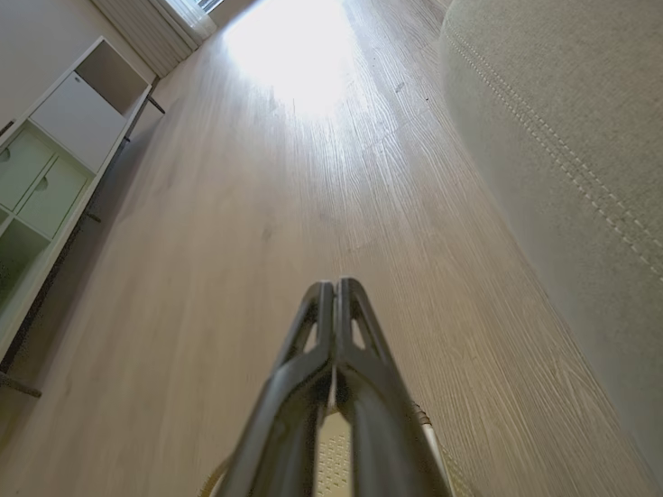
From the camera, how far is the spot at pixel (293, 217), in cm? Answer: 104.9cm.
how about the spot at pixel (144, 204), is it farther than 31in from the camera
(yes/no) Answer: Yes.
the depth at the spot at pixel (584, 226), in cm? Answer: 22.0cm.
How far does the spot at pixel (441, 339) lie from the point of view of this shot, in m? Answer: 0.623m.
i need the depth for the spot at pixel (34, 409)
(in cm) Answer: 126.8cm.
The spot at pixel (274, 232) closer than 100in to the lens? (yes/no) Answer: Yes.
